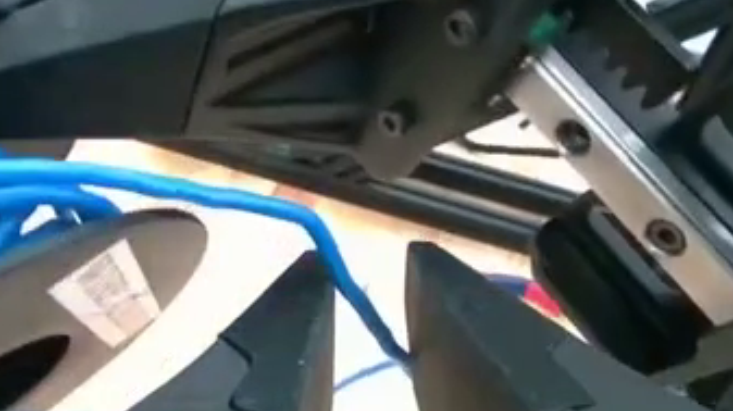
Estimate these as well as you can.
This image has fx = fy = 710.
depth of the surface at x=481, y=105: 11.6 centimetres
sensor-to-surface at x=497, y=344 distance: 7.4 centimetres
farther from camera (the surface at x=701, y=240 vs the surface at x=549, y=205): The surface at x=549, y=205
